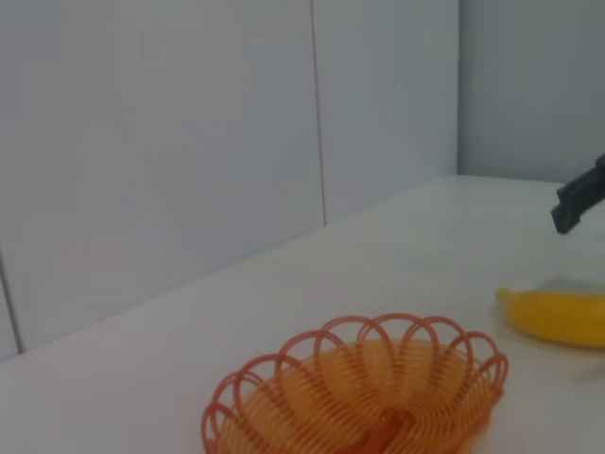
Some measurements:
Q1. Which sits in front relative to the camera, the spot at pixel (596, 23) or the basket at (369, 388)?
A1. The basket at (369, 388)

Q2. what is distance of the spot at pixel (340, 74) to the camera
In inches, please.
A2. 27.4 in

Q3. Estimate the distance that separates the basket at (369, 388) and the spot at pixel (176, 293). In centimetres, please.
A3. 25.8 cm

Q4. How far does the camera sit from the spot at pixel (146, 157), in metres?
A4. 0.506 m

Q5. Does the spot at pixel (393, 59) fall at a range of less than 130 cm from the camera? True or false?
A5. True

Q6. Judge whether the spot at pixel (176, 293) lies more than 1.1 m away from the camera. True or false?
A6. False

